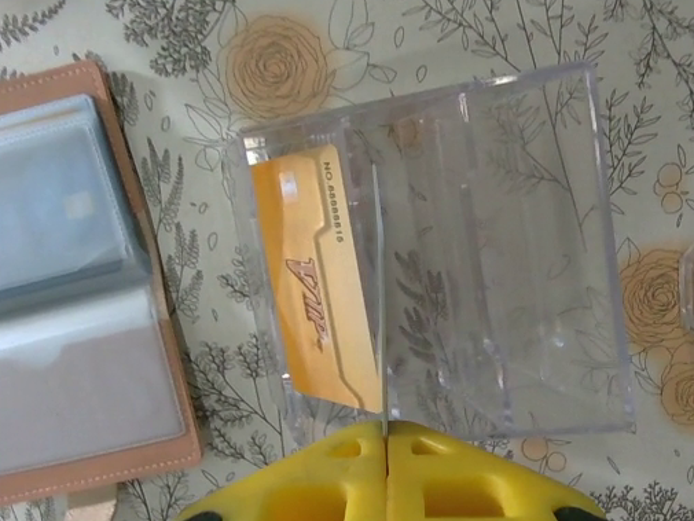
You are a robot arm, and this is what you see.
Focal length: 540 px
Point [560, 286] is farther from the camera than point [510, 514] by 13.9cm.
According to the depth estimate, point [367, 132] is 19.8cm from the camera.
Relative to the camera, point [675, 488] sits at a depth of 21.4cm.
